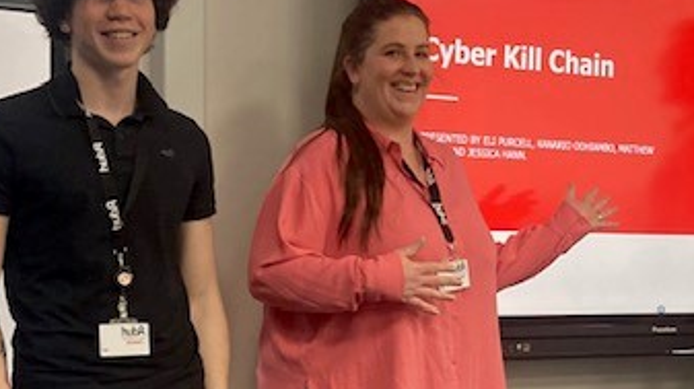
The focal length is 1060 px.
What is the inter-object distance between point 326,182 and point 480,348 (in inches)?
17.5

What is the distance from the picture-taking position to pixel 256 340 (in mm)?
2429

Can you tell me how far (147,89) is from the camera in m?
1.91

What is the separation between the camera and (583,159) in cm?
277

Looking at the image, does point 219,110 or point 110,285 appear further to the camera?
point 219,110

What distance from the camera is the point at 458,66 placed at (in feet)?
8.49

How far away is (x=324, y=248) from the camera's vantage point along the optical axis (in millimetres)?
2009

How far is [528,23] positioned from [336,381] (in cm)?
116

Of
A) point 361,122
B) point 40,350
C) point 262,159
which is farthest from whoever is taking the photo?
point 262,159

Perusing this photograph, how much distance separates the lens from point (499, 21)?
104 inches

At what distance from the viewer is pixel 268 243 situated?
1998 millimetres

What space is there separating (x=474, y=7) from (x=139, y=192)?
115 centimetres

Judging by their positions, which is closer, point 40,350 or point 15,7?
point 40,350

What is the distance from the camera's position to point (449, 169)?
7.18 ft

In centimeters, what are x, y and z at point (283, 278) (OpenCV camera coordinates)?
(-12, 15, 192)

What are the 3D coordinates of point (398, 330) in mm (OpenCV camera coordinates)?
(96, 253, 1962)

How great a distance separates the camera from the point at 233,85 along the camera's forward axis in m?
2.43

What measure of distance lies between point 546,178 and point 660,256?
16.6 inches

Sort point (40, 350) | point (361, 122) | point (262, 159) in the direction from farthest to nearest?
1. point (262, 159)
2. point (361, 122)
3. point (40, 350)

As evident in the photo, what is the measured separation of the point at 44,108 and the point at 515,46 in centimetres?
130

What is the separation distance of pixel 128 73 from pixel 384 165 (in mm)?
516

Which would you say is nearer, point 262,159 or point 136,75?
point 136,75

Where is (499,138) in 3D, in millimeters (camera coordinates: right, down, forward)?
(380, -138, 2651)
